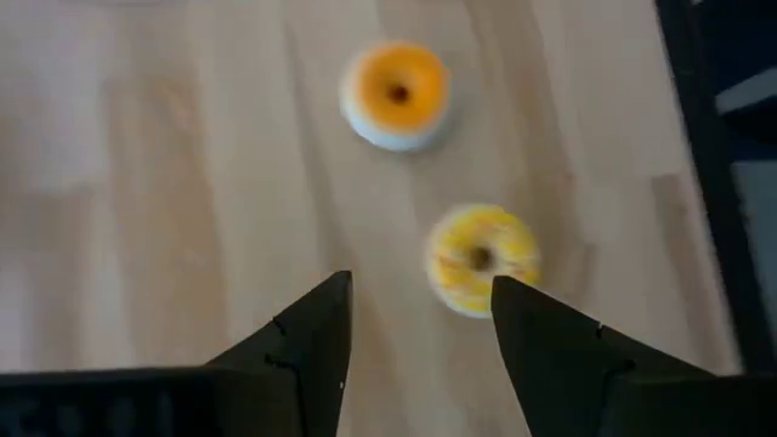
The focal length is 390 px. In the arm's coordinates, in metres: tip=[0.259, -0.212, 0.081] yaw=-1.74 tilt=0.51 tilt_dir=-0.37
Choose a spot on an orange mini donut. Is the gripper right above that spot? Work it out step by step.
Orange mini donut: pixel (395, 92)
Where the gripper would land: (397, 288)
Gap right in the image ≈ -0.002 m
Gap up in the image ≈ 0.086 m
Image right, in the arm's axes = (cos(yaw), sin(yaw)) = (cos(-1.74), sin(-1.74)) = (-0.168, -0.986)
Image up, in the arm's axes = (-sin(yaw), cos(yaw)) = (0.986, -0.168)
Move = gap right × image right + gap up × image up = -0.002 × (-0.168, -0.986) + 0.086 × (0.986, -0.168) = (0.085, -0.012) m
New position = tip + move = (0.259, -0.212) + (0.085, -0.012) = (0.344, -0.224) m
Distance to move = √(0.085² + (-0.012)²) = 0.086 m
Lined up (within 0.02 m)? 0.086 ≥ 0.02, so no
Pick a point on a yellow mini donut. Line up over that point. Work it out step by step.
Yellow mini donut: pixel (481, 248)
Where the gripper would land: (397, 288)
Gap right in the image ≈ 0.035 m
Gap up in the image ≈ 0.017 m
Image right, in the arm's axes = (cos(yaw), sin(yaw)) = (cos(-1.74), sin(-1.74)) = (-0.168, -0.986)
Image up, in the arm's axes = (-sin(yaw), cos(yaw)) = (0.986, -0.168)
Move = gap right × image right + gap up × image up = 0.035 × (-0.168, -0.986) + 0.017 × (0.986, -0.168) = (0.011, -0.037) m
New position = tip + move = (0.259, -0.212) + (0.011, -0.037) = (0.270, -0.249) m
Distance to move = √(0.011² + (-0.037)²) = 0.039 m
Lined up already (within 0.02 m)? 0.039 ≥ 0.02, so no
